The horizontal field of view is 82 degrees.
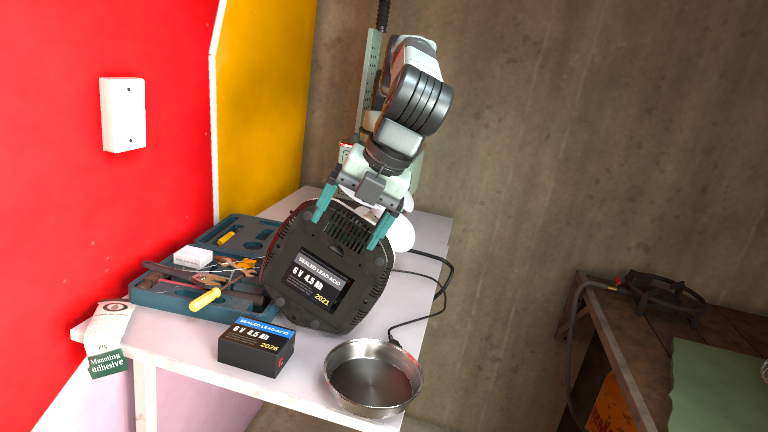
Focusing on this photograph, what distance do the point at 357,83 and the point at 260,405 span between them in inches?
49.88

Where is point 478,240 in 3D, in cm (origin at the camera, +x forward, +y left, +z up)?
(151.6, -32.2, -8.4)

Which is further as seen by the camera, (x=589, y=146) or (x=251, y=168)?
(x=589, y=146)

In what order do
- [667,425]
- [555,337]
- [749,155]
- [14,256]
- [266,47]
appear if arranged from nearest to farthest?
[14,256] < [667,425] < [266,47] < [749,155] < [555,337]

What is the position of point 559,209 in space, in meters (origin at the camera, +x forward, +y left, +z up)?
(1.424, -0.562, 0.021)

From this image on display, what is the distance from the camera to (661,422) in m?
0.85

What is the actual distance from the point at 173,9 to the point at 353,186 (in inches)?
19.86

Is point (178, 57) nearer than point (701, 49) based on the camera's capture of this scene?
Yes

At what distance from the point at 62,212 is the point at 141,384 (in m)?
0.36

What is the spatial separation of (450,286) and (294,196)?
63.4 cm

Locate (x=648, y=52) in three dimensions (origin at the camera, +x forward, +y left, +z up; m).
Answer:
(1.239, -0.738, 0.456)

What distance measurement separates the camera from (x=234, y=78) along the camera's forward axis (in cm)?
104.2

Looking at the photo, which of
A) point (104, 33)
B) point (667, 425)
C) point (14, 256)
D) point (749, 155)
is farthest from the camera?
point (749, 155)

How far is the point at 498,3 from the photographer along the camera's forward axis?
128.6 centimetres

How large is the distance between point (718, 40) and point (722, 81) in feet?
0.36

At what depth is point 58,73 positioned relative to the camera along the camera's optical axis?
0.61 meters

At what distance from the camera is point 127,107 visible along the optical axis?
2.365ft

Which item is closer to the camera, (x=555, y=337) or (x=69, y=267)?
(x=69, y=267)

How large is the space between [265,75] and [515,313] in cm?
112.7

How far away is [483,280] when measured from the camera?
1.56 meters

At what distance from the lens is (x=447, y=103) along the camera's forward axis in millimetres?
549

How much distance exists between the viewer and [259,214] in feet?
4.14

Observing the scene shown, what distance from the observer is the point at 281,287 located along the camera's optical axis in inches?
30.42
